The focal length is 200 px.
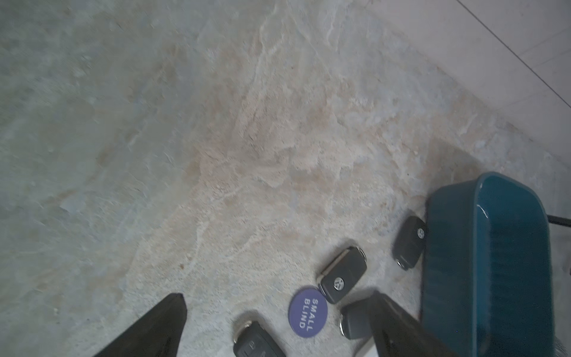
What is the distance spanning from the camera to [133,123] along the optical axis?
185 mm

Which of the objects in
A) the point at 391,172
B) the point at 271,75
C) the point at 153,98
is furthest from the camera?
the point at 391,172

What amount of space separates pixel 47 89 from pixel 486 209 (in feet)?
1.91

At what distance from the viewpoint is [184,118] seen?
7.87 inches

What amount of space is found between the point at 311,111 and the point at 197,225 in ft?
0.59

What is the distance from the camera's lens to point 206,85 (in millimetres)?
210

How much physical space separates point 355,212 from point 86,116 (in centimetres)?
29.3

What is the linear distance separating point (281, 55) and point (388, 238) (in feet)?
0.86

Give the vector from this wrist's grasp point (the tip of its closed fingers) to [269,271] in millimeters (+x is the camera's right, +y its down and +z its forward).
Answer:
(-9, 34, 116)

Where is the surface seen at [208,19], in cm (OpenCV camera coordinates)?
(-7.7, -17.3, 22.1)

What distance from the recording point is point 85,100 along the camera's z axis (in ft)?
0.57

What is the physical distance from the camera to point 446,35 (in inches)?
13.05

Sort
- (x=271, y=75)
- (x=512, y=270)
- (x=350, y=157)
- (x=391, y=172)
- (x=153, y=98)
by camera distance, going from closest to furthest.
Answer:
(x=153, y=98), (x=271, y=75), (x=350, y=157), (x=391, y=172), (x=512, y=270)

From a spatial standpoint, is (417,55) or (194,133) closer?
(194,133)

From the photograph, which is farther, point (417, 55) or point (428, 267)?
point (417, 55)

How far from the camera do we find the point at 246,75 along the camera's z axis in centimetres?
22.6

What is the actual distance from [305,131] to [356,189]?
97 millimetres

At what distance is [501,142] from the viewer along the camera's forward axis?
384 millimetres

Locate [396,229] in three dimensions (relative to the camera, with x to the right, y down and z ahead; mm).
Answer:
(164, 55, 275)

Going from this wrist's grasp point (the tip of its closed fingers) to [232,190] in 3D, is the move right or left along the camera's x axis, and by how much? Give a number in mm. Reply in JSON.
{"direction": "left", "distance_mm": 48}

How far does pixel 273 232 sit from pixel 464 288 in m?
0.23

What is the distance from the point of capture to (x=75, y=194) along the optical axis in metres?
0.17

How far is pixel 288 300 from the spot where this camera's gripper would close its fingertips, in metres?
0.14

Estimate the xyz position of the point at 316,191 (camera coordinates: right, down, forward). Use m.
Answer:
(0.046, 0.006, 0.241)

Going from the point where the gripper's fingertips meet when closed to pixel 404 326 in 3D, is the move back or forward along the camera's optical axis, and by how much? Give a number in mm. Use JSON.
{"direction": "back", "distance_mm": 27}

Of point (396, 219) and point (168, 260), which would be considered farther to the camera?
point (396, 219)

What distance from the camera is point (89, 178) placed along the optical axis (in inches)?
6.70
